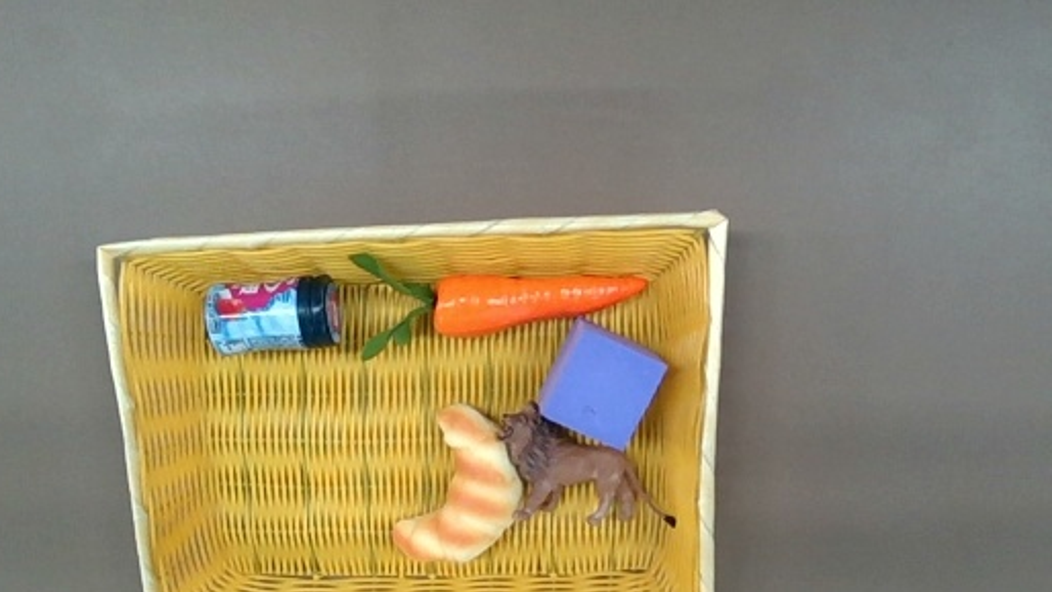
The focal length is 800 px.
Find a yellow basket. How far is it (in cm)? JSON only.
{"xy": [404, 234], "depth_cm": 48.0}
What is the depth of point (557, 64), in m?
0.521
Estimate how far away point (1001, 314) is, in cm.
53.9
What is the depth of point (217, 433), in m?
0.570
